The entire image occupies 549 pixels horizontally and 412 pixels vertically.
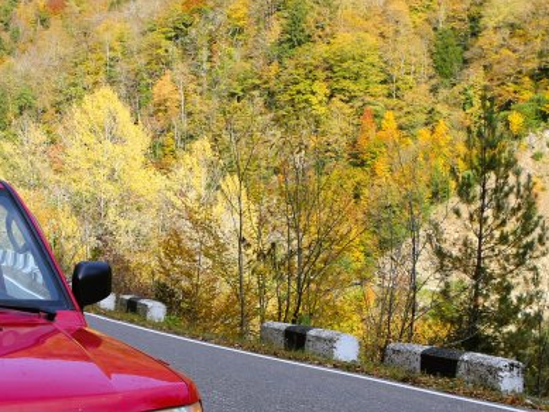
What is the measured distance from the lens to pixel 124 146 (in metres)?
40.9

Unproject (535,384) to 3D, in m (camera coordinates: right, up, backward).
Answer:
(8.01, -5.55, -25.54)

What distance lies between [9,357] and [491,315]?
24.2 metres

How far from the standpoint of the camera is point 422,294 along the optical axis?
33.3m

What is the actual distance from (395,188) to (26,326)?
28965mm

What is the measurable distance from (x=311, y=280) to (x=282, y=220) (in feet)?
6.19

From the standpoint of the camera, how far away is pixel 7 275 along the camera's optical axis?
11.4 ft

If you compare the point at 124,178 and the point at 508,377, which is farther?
the point at 124,178

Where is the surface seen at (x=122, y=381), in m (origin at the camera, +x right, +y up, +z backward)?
(-0.49, -0.56, -2.53)

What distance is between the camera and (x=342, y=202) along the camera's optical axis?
22.1 m

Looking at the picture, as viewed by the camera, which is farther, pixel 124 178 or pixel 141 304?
pixel 124 178

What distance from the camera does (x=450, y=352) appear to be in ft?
37.9

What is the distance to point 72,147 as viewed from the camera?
41676 millimetres

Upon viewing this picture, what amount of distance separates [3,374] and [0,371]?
26 millimetres

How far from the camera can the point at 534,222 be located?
28.2m

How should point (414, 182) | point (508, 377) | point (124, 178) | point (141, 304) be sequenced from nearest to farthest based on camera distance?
point (508, 377) < point (141, 304) < point (414, 182) < point (124, 178)

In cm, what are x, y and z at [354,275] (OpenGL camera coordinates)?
(242, -217, -2513)

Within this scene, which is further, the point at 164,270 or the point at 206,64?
the point at 206,64

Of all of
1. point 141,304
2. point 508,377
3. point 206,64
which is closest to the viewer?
point 508,377

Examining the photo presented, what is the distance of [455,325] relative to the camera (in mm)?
25678

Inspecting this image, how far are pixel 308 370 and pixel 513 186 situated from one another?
1901 cm

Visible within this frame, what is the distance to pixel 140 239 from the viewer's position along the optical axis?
128ft

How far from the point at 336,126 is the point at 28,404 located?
5789 cm
